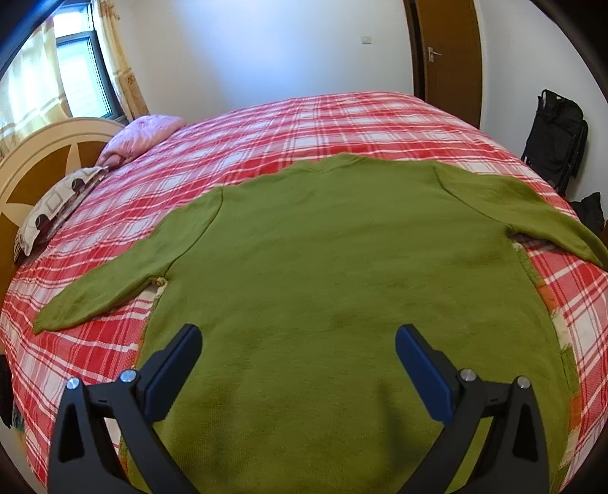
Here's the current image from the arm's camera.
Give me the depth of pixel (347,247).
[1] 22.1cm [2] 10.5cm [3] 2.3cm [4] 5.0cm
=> [1]
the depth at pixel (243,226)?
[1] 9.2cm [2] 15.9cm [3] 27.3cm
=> [3]
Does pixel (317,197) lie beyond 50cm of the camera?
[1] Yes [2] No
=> [2]
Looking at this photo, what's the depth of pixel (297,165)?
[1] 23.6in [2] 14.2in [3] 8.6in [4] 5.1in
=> [2]
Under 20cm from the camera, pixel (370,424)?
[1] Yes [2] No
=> [1]
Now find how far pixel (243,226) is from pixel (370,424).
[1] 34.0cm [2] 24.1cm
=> [2]
